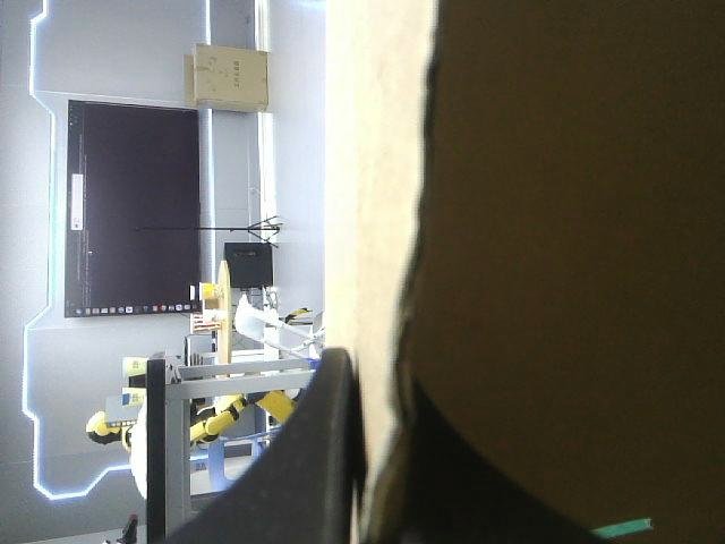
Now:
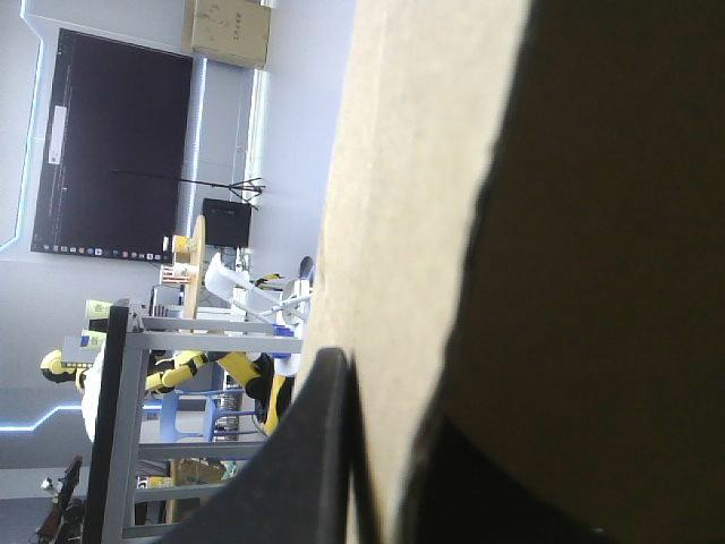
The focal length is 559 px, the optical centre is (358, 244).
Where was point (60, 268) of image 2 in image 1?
[95, 330]
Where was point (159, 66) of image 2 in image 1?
[166, 122]
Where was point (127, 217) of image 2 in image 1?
[153, 271]
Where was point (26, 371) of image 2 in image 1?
[73, 437]
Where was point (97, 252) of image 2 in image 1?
[128, 309]
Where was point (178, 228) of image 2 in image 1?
[203, 275]
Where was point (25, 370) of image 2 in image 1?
[72, 436]
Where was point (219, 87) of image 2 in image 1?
[226, 135]
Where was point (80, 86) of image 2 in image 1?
[94, 152]
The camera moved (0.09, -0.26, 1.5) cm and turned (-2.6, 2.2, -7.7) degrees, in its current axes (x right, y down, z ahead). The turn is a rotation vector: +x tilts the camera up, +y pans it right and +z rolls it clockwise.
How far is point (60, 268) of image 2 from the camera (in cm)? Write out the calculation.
Same point in image 1: (95, 330)
Lens distortion: small
Without the rotation = (95, 330) rotated by (2.6, -2.2, 7.7) degrees = (62, 268)
Disparity in x = 62 - 60 = 2 px, too small to triangulate
Depth by eye ≈ 396.0 cm
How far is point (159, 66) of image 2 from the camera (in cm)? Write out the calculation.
Same point in image 1: (166, 122)
Lens distortion: small
Without the rotation = (166, 122) rotated by (2.6, -2.2, 7.7) degrees = (160, 66)
Disparity in x = 160 - 159 = 1 px, too small to triangulate
Depth by eye ≈ 412.2 cm
